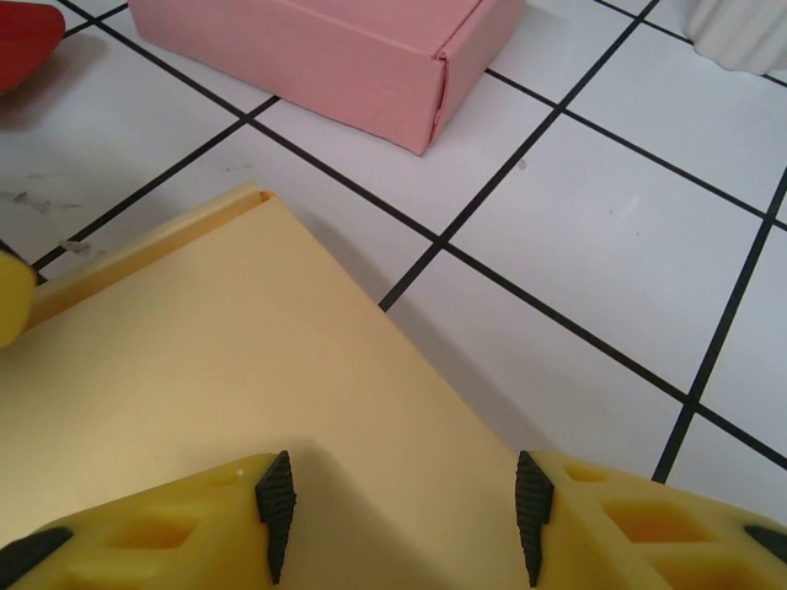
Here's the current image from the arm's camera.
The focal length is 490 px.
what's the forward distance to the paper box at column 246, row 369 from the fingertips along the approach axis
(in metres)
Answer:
Around 0.023 m to go.
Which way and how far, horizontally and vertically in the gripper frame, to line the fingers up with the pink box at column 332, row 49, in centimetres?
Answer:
Shift 2.5 cm to the left and 7.6 cm up.
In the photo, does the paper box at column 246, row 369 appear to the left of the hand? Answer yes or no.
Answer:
Yes.
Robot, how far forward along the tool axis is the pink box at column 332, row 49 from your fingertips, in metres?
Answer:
Something like 0.136 m.
